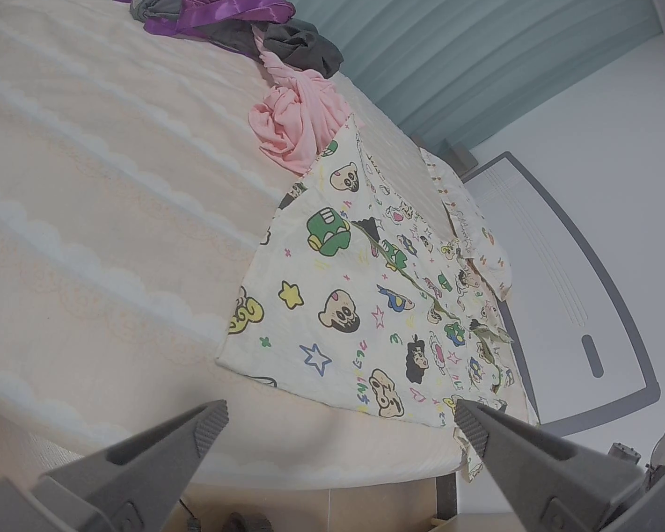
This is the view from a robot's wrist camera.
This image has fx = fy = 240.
measured depth of the point at column 514, row 274 (inches): 35.0
3D dist the point at column 158, row 335 to the point at column 451, row 207 (inches): 37.0
the point at column 451, row 207 vs the point at column 277, row 361 nearer camera: point at column 277, row 361
depth to the point at column 308, row 397 (inches): 5.7
depth at the point at column 179, row 366 (inches): 4.2
